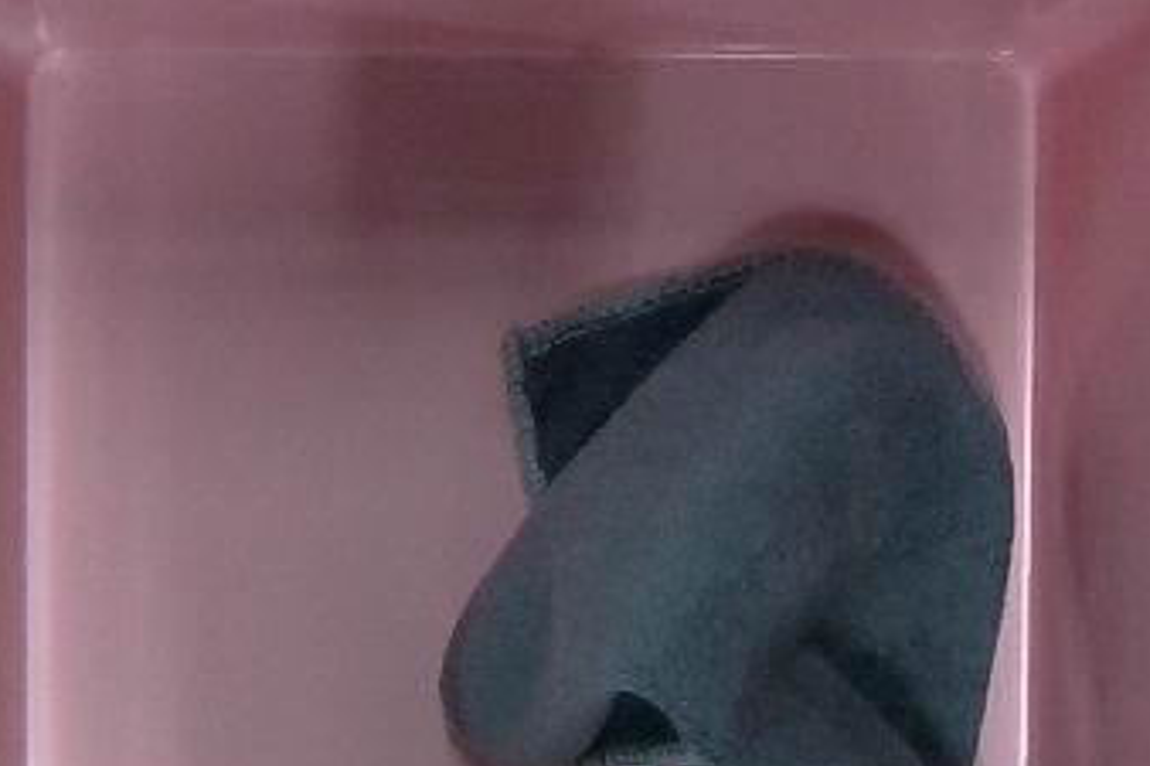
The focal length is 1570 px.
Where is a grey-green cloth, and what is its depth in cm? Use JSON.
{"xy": [743, 594], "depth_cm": 28.4}
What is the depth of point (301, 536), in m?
0.352
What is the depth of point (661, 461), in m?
0.299
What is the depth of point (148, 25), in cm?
33.7
